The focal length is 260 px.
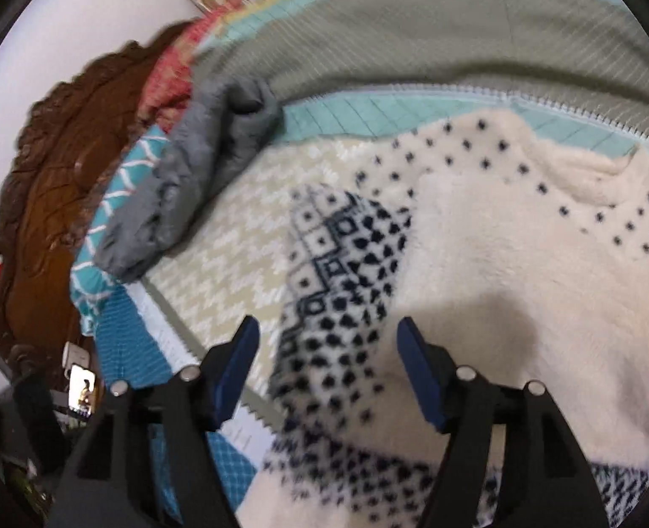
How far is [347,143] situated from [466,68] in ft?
0.585

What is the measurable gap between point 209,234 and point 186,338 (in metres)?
0.126

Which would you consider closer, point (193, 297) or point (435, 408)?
point (435, 408)

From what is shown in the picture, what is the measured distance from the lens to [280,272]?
204mm

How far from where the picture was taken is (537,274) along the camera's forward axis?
0.331ft

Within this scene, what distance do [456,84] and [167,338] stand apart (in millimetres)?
432

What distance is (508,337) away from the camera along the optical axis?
98mm

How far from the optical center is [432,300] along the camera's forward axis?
126mm

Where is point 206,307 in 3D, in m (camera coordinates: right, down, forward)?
(-0.113, 0.041, 0.229)

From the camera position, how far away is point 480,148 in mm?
146

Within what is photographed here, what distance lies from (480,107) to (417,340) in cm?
24.4

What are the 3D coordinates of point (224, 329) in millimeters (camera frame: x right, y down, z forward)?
(-84, 55, 203)

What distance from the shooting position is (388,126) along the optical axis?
0.779 feet

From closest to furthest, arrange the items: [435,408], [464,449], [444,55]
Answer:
[464,449], [435,408], [444,55]

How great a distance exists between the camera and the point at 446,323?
0.386ft

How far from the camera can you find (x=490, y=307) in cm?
10.9

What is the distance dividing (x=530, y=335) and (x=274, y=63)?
48.8 cm

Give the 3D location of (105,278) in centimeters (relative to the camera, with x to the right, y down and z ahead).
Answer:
(-49.2, 3.3, 43.2)

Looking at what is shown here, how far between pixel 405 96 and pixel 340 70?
0.109m

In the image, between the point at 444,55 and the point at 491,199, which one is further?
the point at 444,55

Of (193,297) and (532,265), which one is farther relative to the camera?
(193,297)

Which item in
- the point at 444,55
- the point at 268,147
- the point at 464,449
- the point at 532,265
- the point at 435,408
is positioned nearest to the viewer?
the point at 464,449

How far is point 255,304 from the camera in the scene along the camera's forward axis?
20.0 centimetres
